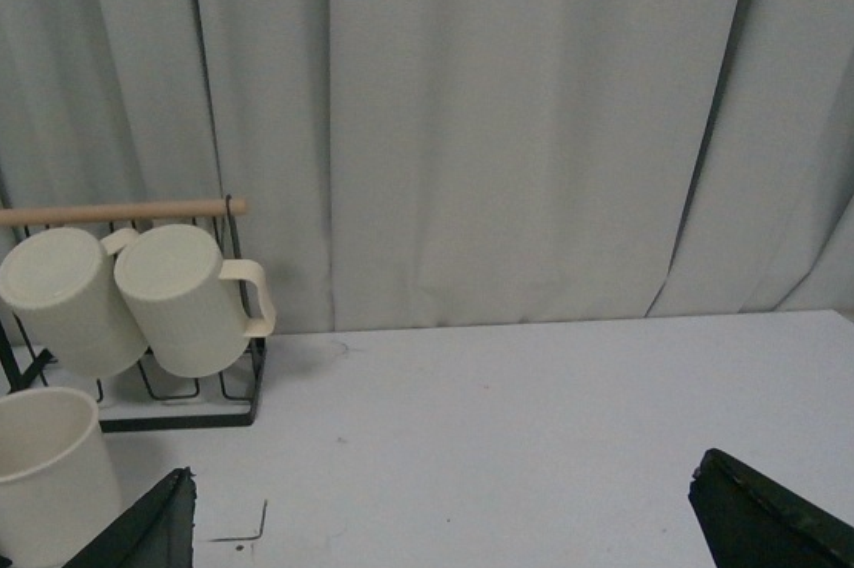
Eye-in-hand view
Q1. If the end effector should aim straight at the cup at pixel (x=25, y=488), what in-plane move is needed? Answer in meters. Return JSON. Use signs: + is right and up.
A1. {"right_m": -0.208, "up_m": -0.184}

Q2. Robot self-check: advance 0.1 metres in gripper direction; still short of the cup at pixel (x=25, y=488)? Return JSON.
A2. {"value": true}

